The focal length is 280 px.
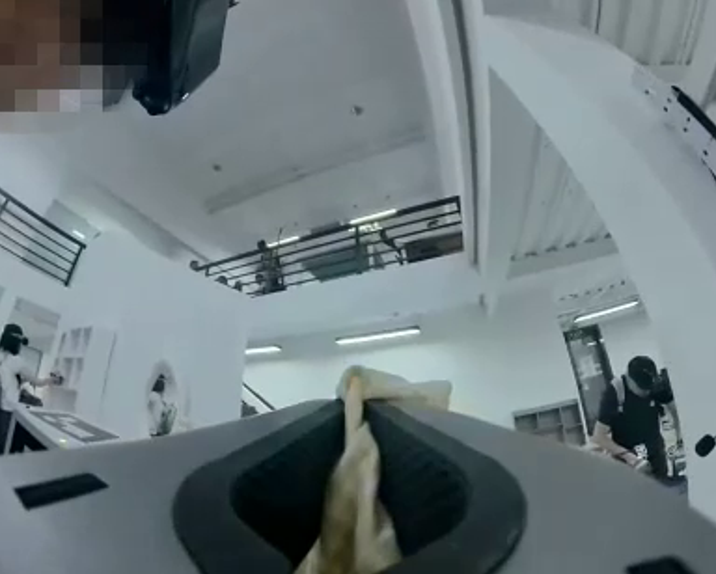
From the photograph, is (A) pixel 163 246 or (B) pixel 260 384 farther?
(A) pixel 163 246

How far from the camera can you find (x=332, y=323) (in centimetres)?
400.9

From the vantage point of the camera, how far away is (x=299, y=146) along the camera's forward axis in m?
4.475

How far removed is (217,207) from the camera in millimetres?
5648

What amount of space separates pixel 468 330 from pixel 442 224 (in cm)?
153.0

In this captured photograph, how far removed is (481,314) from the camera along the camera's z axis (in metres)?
3.800

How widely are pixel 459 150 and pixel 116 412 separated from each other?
3.254 m

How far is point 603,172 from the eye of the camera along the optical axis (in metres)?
0.455

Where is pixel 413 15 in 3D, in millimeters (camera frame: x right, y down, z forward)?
(618, -3013, 2301)

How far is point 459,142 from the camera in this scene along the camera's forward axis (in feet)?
4.980

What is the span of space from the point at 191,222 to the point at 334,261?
4.315 m

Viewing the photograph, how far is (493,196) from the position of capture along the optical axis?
1593 millimetres

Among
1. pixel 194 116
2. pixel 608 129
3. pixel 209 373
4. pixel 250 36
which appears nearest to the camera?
pixel 608 129

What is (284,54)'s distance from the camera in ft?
10.022

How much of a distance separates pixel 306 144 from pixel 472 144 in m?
3.712

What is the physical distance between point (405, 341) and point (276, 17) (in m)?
4.763

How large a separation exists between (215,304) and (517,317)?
3.654 metres

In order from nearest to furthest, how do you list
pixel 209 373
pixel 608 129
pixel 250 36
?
pixel 608 129 < pixel 209 373 < pixel 250 36

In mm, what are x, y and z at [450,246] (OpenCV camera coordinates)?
(1124, -478, 3299)

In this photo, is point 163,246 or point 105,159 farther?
point 163,246

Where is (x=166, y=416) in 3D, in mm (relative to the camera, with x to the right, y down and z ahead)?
(-1315, 921, 1668)

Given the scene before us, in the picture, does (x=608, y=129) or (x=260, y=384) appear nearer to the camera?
(x=608, y=129)

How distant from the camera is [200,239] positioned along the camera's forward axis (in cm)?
629.6
